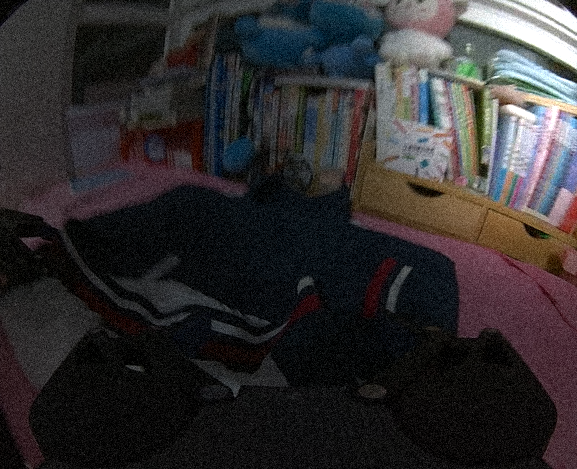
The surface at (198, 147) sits 560 mm from the camera.
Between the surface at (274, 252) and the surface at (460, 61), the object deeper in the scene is the surface at (460, 61).
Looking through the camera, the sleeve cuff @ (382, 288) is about 247 mm away.
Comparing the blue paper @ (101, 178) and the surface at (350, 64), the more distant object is the blue paper @ (101, 178).
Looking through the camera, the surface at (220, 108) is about 518 mm away.
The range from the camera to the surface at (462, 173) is 424 mm.
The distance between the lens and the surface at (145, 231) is 308 mm.
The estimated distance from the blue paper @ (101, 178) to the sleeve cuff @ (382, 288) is 715 mm.
